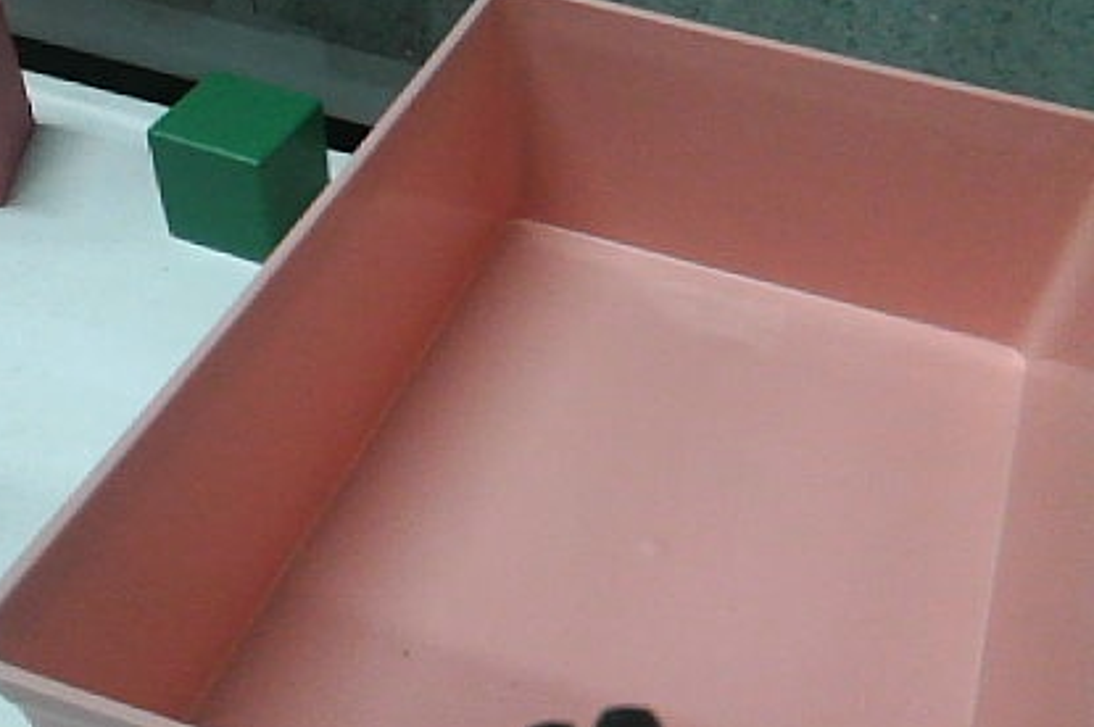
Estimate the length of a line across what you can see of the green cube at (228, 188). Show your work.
True span ≈ 6.6 cm
Edge pixels: (213, 246), (257, 83)
Span in pixels = √((257 − 213)² + (246 − 83)²) = 169 px
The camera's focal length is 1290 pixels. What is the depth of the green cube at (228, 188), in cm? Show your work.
Depth = focal length × true span ÷ span in pixels = 1290 × 6.6 ÷ 169 = 50.4 cm
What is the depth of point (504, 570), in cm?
42.2
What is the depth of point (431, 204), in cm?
45.8
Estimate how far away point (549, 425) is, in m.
0.467
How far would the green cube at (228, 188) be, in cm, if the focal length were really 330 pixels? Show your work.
Depth = focal length × true span ÷ span in pixels = 330 × 6.6 ÷ 169 = 12.9 cm
